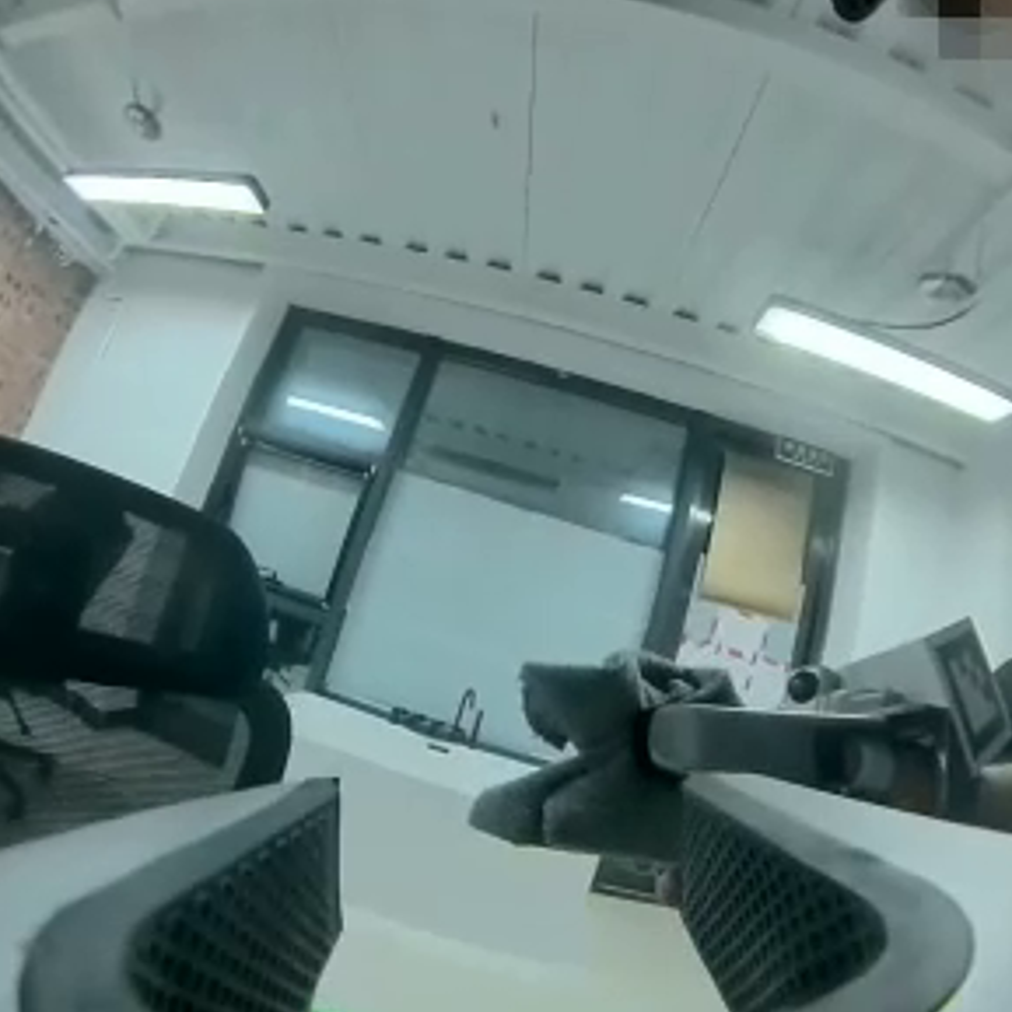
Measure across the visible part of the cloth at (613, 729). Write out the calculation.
Physical size ≈ 7.2 cm
Endpoints: (571, 849), (642, 651)
Size in pixels = √((642 − 571)² + (849 − 651)²) = 210 px
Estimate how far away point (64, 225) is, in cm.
240.7
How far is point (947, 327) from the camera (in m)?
2.044
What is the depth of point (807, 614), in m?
2.833
